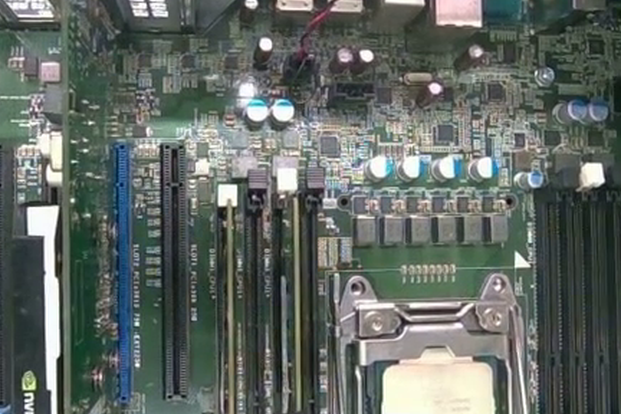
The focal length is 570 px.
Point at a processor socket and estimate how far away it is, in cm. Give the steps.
Position in the image: (437, 410)
Edge pixels: (340, 389), (525, 385)
Size in the image = sqrt((525 - 340)^2 + (389 - 385)^2) = 185 px
True size: about 7.2 cm
Depth = focal length * true size / size in the image = 570 * 7.2 / 185 = 22.2 cm
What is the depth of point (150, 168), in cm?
20.8
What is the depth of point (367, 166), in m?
0.212
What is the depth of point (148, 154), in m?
0.208
